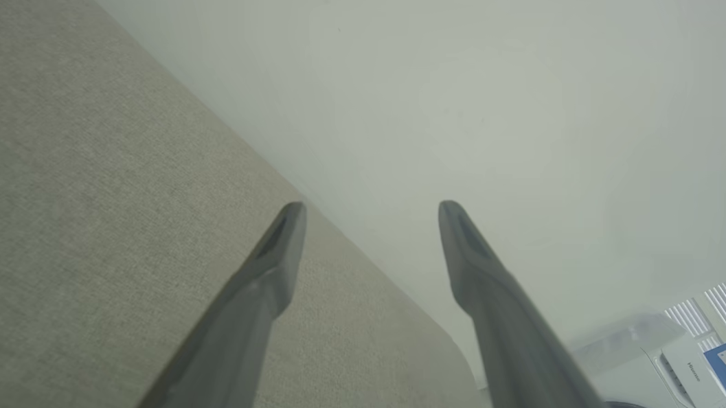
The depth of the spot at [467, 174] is 690 mm.
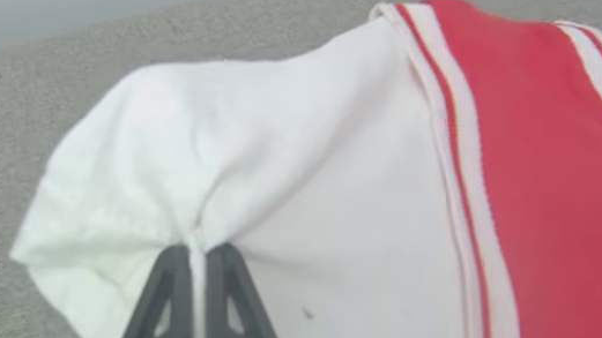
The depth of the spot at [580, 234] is 208 mm.
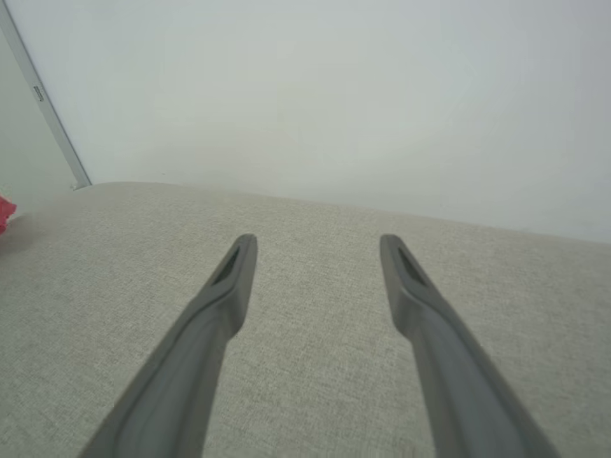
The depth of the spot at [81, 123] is 804 mm.
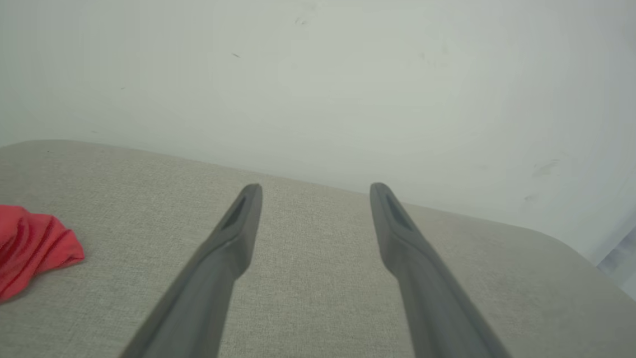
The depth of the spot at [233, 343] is 222 mm.
